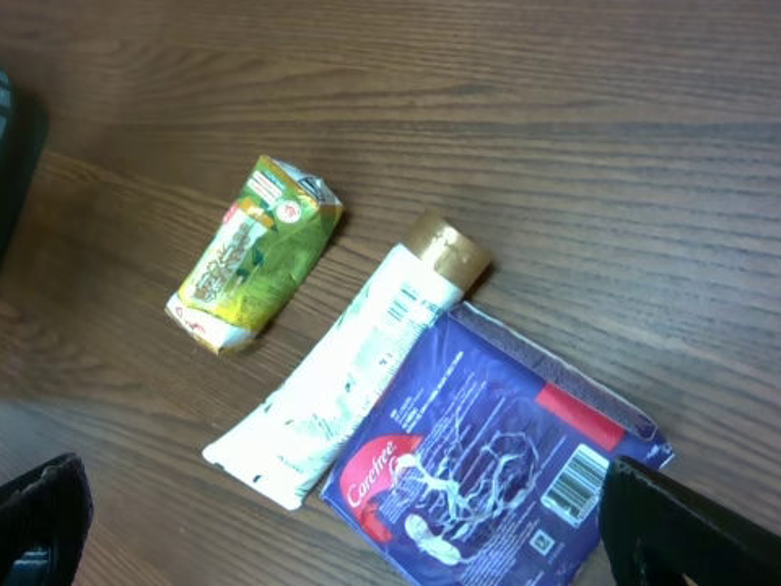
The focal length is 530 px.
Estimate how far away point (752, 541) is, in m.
0.063
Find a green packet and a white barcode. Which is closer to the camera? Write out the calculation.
Green packet: pixel (266, 249), depth ~ 35.0 cm
White barcode: pixel (568, 498), depth ~ 23.1 cm
Compare the depths: 23.1 < 35.0
Answer: white barcode
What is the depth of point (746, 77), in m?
0.272
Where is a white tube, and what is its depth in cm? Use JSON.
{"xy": [275, 453], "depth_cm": 31.8}
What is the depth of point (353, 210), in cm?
36.7
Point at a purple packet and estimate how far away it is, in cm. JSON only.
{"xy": [485, 445], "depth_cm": 24.8}
